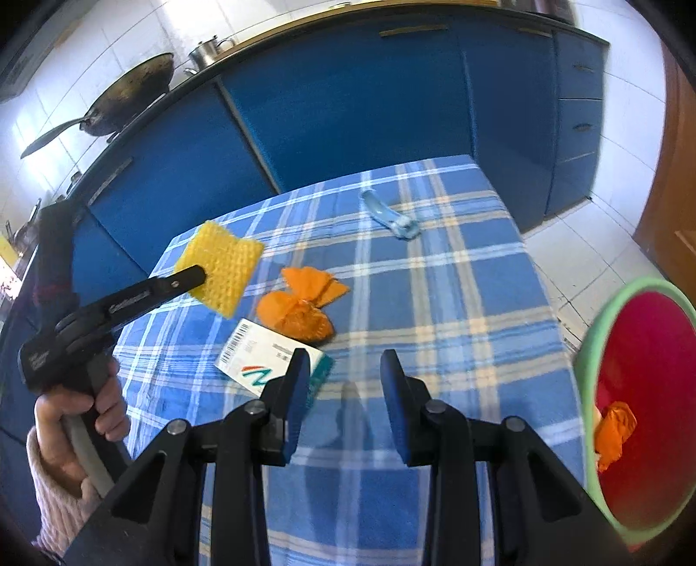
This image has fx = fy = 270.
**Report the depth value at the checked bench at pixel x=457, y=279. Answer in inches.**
Approx. 7.8 inches

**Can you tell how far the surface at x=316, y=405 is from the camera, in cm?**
Approx. 17.0 centimetres

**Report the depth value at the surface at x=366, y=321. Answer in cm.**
Approx. 20.0 centimetres

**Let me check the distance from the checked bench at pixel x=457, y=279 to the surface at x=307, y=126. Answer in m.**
Approx. 0.395 metres

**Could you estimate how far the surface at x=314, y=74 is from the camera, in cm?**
Approx. 34.9 centimetres

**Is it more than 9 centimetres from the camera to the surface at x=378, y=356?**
Yes

